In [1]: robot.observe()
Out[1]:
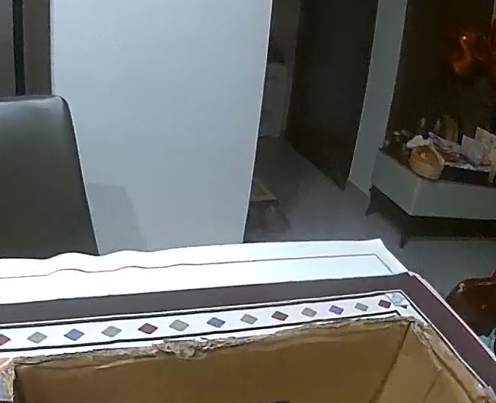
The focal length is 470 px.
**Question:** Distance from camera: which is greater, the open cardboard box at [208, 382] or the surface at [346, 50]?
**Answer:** The surface at [346, 50], it's more distant.

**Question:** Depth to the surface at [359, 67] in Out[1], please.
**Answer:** Maybe 2.77 m.

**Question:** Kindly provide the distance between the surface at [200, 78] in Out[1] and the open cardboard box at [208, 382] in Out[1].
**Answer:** Looks like 1.14 m.

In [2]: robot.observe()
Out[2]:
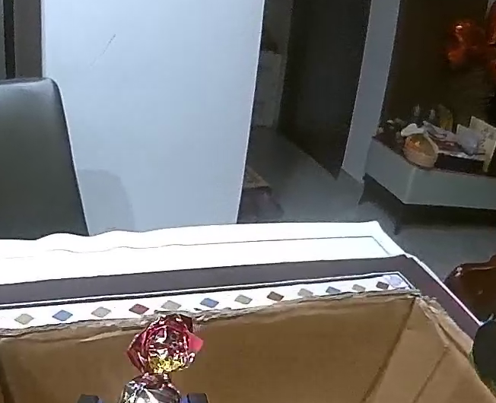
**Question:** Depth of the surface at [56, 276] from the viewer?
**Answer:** 0.45 m, roughly.

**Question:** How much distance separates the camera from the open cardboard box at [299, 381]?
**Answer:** Approximately 0.25 m.

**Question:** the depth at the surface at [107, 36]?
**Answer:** Approximately 1.13 m.

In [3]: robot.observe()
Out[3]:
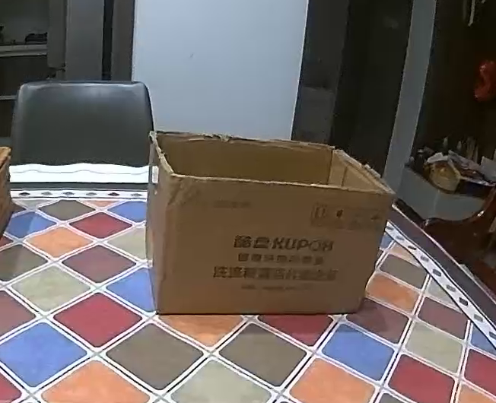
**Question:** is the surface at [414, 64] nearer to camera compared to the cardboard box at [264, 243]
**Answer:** No.

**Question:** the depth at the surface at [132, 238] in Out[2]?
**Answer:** The camera is 0.54 m from the surface at [132, 238] in Out[2].

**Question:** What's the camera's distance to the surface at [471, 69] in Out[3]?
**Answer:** The depth is 2.61 m.

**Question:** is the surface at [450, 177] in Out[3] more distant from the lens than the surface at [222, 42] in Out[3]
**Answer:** Yes.

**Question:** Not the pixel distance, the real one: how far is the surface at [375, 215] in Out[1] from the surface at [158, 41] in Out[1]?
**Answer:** My estimate is 1.82 m.

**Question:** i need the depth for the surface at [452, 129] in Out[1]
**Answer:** About 2.51 m.

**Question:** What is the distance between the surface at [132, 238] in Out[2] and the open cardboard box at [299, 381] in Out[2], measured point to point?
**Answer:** Looks like 0.34 m.

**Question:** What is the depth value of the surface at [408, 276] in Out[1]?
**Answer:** Around 0.62 m.

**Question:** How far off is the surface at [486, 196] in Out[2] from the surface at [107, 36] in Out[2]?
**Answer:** About 2.23 m.

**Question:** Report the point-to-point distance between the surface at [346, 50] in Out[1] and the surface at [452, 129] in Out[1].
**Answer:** That's roughly 0.84 m.

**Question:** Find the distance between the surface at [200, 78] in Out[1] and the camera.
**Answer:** The depth is 1.28 m.

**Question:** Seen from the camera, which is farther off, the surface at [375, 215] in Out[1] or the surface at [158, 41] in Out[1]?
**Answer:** My answer is the surface at [375, 215] in Out[1].

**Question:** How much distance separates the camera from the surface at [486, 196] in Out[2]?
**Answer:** 2.48 m.

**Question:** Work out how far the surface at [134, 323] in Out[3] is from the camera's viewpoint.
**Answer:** 0.44 m from the camera.

